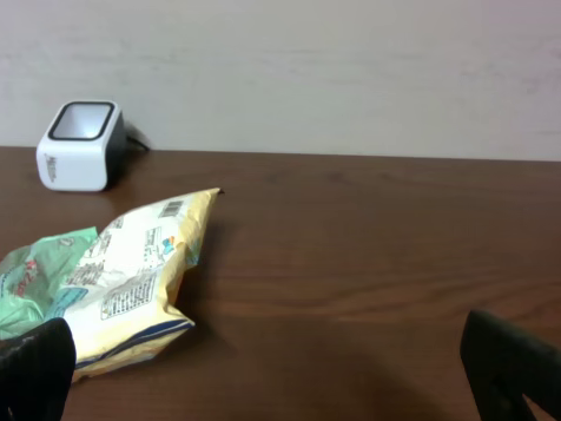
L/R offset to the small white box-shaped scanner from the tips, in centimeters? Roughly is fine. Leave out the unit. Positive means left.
+22
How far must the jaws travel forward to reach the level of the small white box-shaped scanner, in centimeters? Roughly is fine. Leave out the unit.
39
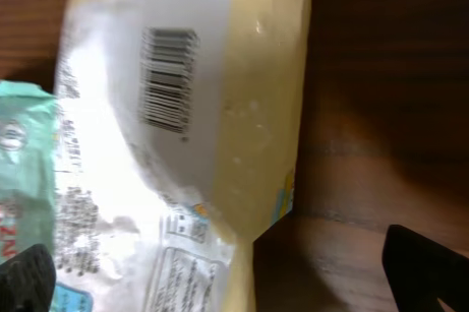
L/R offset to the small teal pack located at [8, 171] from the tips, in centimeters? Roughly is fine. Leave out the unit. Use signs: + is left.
+9
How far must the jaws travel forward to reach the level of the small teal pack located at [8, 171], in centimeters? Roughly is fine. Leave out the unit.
6
